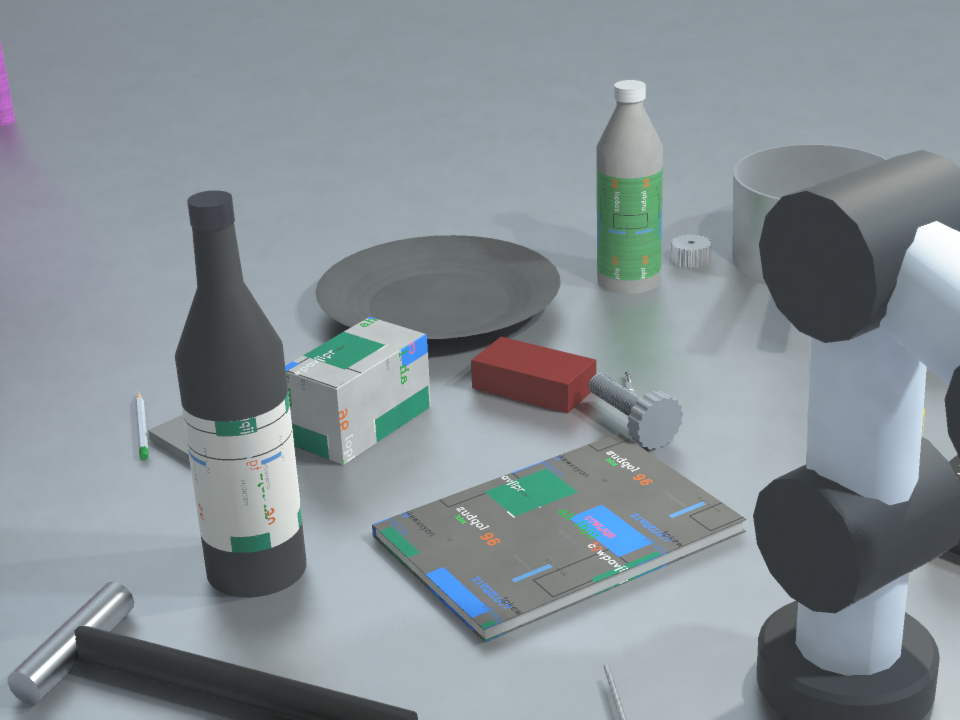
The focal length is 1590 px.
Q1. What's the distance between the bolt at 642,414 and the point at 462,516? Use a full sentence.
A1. Between the bolt at 642,414 and the point at 462,516, the distance is 0.6 ft.

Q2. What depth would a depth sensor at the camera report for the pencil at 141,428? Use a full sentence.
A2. The estimated depth of the pencil at 141,428 from the camera is 4.6 ft.

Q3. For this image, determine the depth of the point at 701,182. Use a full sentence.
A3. Measured from the camera, the point at 701,182 is 6.1 ft away.

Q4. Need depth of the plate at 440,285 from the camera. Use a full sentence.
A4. The plate at 440,285 lies at roughly 5.4 ft from the camera.

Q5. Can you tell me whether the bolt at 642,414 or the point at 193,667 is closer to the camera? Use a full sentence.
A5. Of the bolt at 642,414 and the point at 193,667, the lower depth value goes to the point at 193,667.

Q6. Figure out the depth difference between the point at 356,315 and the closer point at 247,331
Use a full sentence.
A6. Subtracting the depth of the point at 247,331 from that of the point at 356,315 gives 1.6 ft.

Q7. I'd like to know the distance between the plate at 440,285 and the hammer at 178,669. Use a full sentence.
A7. From the plate at 440,285 to the hammer at 178,669 it is 2.2 ft.

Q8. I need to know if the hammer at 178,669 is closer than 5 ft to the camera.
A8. yep

